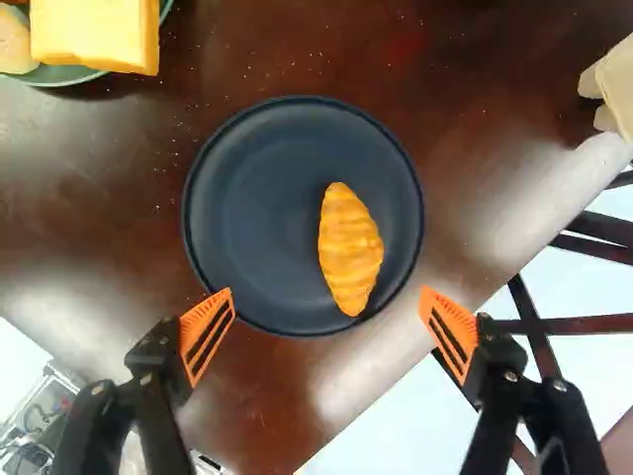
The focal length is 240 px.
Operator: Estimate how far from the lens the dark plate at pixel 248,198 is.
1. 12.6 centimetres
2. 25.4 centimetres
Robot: 2
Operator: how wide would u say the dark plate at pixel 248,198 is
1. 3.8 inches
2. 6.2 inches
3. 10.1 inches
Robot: 3
